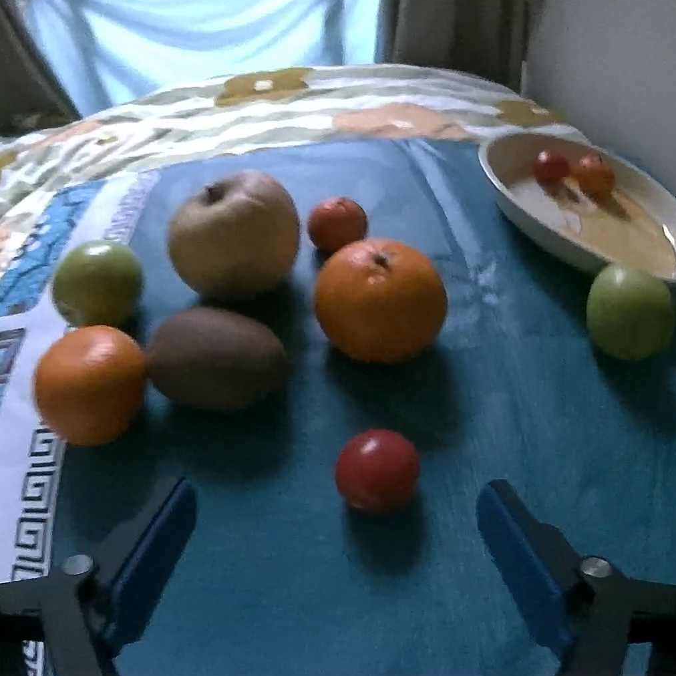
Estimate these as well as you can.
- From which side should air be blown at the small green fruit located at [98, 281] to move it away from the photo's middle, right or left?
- Right
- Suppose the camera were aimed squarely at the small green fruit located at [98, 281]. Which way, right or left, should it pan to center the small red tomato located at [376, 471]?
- Right
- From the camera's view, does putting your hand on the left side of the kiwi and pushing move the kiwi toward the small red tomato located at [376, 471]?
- Yes
